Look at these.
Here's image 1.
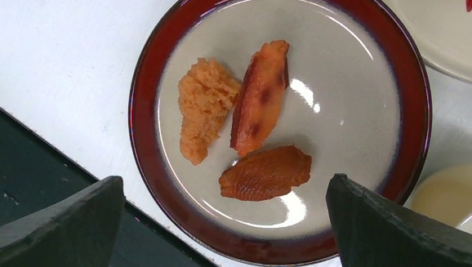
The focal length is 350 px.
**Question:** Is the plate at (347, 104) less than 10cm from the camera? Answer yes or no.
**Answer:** no

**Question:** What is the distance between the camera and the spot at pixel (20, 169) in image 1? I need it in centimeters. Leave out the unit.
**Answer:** 32.7

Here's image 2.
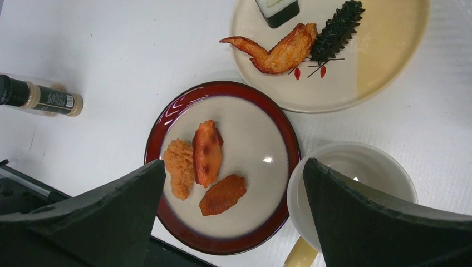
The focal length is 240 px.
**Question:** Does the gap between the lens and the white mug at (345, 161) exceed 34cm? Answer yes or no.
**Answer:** no

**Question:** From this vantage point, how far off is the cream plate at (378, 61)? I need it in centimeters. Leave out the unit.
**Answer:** 24.7

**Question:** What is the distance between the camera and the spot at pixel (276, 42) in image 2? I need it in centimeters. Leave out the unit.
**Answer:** 28.6

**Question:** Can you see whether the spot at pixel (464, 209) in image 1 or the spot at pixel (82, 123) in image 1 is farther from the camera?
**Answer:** spot at pixel (82, 123) in image 1

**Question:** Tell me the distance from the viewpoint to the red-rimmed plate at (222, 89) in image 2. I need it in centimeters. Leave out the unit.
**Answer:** 29.4

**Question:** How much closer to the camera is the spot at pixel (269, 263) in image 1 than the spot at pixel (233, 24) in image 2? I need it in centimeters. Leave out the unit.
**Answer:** 6.0

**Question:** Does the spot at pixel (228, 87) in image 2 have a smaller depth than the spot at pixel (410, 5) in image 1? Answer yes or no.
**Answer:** no

